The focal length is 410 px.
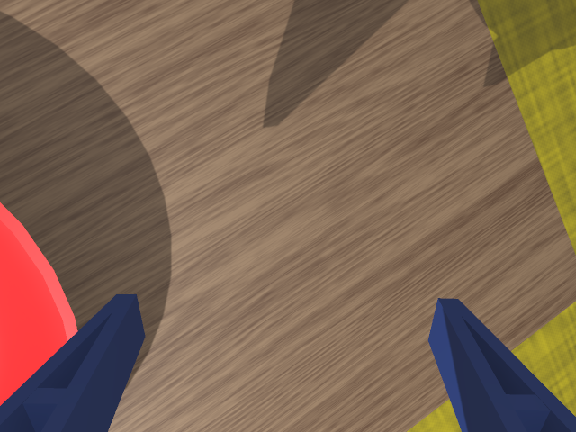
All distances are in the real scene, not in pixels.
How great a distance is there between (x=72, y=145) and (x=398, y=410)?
0.170 metres

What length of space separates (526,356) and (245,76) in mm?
184

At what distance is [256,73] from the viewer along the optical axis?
5.84 inches

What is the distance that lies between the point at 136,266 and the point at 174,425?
64 mm

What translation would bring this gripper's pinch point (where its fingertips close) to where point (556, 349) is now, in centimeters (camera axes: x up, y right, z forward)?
(-4.4, 13.3, 11.4)

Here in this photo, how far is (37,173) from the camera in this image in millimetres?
134

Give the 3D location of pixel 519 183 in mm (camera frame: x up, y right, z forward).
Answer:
(15, 104, 185)

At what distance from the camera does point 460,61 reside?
6.66 inches

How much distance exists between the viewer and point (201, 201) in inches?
5.87

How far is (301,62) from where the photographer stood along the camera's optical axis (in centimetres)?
15.2

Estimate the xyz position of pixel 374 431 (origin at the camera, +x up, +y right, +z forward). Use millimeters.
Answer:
(-95, 38, 182)

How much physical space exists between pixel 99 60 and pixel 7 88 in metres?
0.029

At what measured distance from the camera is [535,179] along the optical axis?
0.613ft

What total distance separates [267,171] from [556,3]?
146mm

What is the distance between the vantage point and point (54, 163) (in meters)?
0.135

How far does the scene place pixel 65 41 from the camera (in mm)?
131

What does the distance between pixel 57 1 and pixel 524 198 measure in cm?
19.7

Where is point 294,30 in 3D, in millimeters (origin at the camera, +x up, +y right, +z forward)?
(68, 2, 150)

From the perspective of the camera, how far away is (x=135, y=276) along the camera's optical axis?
147 mm
